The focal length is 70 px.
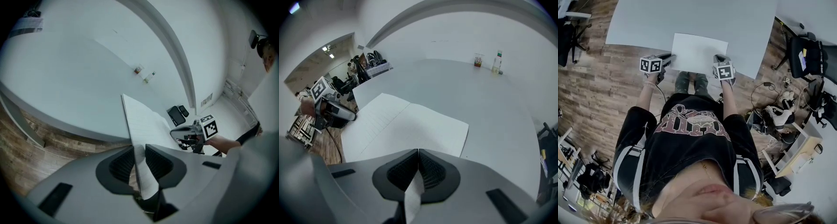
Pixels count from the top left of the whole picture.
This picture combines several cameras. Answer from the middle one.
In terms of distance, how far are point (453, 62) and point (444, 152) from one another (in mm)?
763

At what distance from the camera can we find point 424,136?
0.131 metres

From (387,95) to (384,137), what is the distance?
6.90 inches

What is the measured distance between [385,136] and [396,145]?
1.35 inches

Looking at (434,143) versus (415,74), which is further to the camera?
(415,74)

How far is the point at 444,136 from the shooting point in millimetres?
124

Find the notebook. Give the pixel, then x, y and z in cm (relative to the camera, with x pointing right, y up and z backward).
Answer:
(411, 126), at (-1.6, -3.1, -15.0)

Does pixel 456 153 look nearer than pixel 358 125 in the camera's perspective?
Yes

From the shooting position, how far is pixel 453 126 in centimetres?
13.5

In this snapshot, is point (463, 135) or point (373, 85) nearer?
point (463, 135)

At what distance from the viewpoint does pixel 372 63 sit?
54.26 inches

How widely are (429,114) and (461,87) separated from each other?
18.4 cm

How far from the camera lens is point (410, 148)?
0.118 metres

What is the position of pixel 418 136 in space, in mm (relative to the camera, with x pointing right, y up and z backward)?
(0, -46, -133)

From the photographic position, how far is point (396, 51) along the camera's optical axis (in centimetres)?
113.5

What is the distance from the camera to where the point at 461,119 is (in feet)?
0.481

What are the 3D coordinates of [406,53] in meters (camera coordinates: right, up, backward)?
(-0.219, 1.007, -1.046)

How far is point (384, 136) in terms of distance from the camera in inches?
5.58
